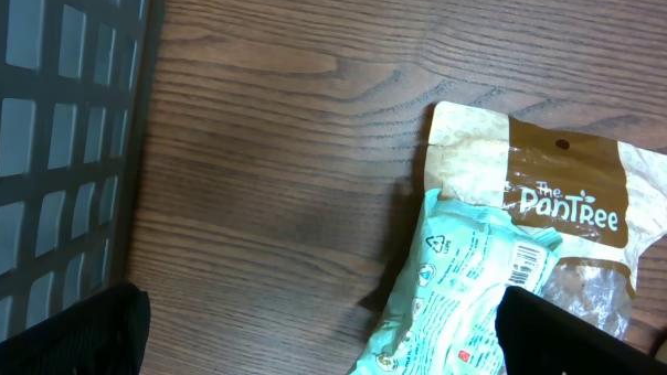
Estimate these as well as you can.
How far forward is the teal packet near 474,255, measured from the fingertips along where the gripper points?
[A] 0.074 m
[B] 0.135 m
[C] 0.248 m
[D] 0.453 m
[A] 0.074 m
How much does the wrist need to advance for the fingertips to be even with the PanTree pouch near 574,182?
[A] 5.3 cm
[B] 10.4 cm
[B] 10.4 cm
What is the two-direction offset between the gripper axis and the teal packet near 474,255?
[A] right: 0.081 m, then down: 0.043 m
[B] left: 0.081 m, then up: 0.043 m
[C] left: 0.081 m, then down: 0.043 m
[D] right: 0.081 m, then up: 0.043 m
[A] right: 0.081 m, then down: 0.043 m
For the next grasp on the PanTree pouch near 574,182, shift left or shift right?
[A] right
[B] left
[A] right
